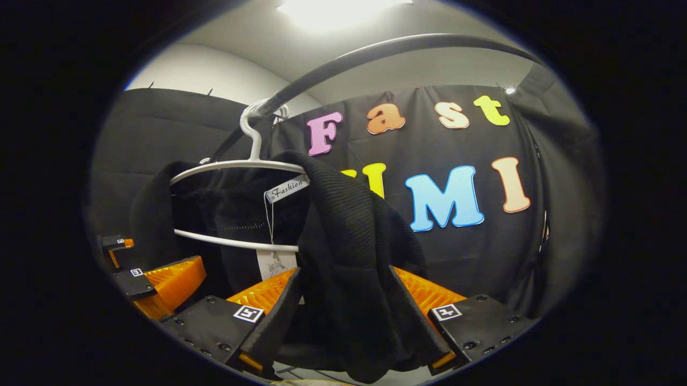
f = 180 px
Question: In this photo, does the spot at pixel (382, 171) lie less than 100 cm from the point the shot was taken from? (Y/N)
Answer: Y

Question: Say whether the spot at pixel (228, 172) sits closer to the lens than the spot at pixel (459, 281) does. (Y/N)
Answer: Y

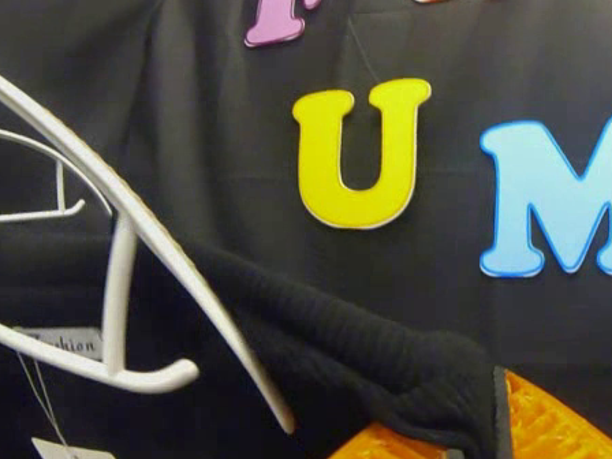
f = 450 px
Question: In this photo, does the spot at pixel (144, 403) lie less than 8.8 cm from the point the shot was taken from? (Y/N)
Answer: N

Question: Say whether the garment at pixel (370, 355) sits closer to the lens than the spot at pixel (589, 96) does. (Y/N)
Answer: Y

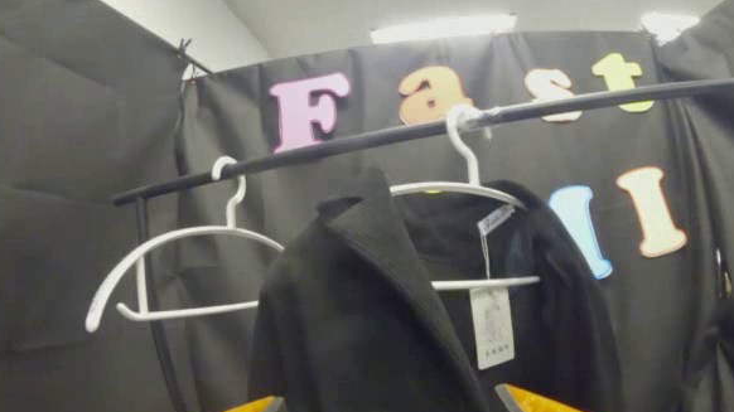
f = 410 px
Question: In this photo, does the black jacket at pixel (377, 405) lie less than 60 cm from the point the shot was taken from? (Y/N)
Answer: Y

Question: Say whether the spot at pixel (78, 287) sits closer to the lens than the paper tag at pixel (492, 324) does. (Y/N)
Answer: N

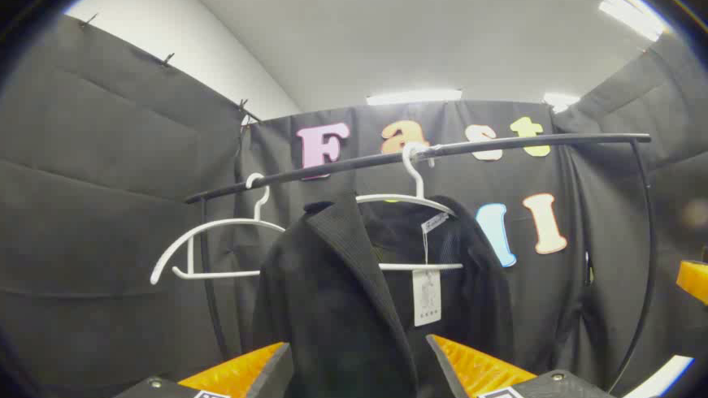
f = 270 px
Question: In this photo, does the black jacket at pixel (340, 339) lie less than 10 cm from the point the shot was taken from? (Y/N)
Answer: N

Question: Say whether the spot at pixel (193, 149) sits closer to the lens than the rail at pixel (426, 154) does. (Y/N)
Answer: N

